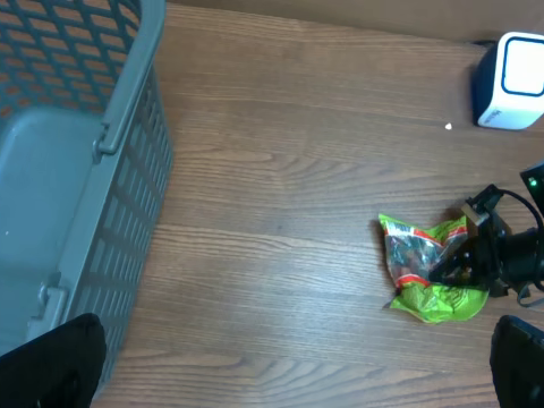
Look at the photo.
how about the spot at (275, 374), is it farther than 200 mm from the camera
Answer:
yep
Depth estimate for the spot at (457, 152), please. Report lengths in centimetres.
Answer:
56.6 cm
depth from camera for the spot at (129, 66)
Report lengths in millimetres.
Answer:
273 mm
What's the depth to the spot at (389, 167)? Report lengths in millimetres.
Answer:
555 mm
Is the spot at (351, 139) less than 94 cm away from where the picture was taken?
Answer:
yep
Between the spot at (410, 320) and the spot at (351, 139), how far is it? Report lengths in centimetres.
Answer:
27.7 cm
